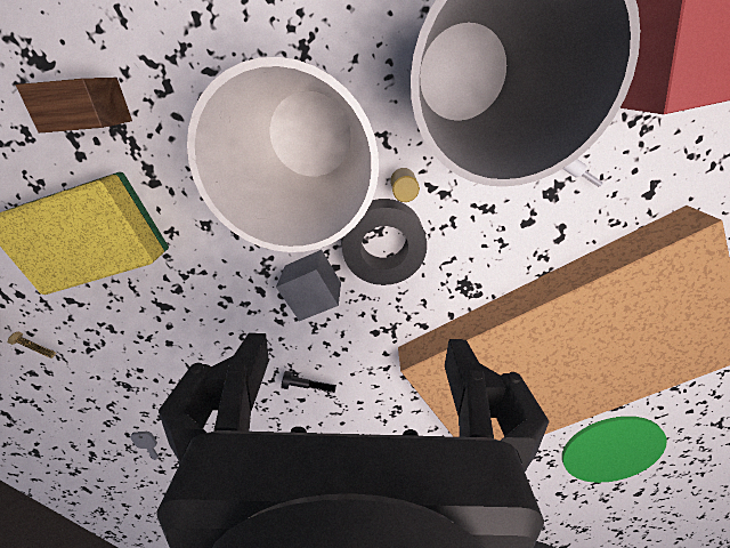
nearest to cam (the bolt seen at [305, 383]|the cup seen at [283, 154]) ... the cup
extra camera distance the box seen at [598, 325] compared to the block seen at [74, 104] ... 2.7 inches
the cylinder seen at [404, 185]/the point at [705, 539] farther from lens ... the point at [705, 539]
measured depth of the cube seen at [309, 285] ... 9.7 inches
measured depth of the point at [689, 163] ... 9.4 inches
